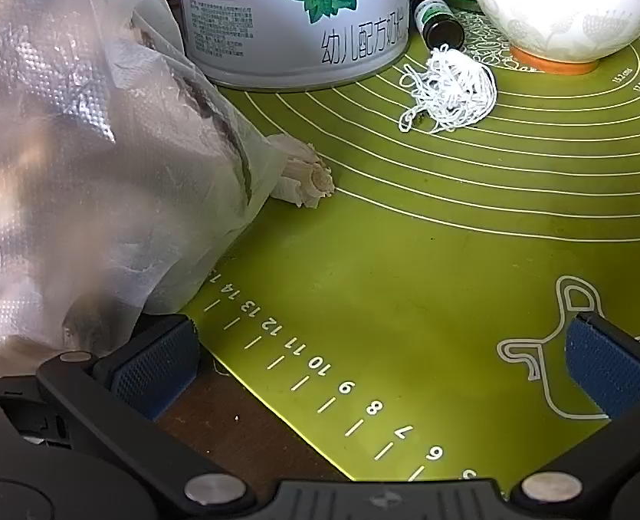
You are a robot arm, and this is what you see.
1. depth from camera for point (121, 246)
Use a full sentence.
Seen from the camera, point (121, 246) lies at a depth of 165 mm.
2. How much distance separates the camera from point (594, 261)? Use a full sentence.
From where the picture was taken, point (594, 261) is about 210 mm away.
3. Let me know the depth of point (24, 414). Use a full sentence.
Relative to the camera, point (24, 414) sits at a depth of 101 mm.
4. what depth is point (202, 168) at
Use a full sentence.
The scene depth at point (202, 168) is 181 mm.
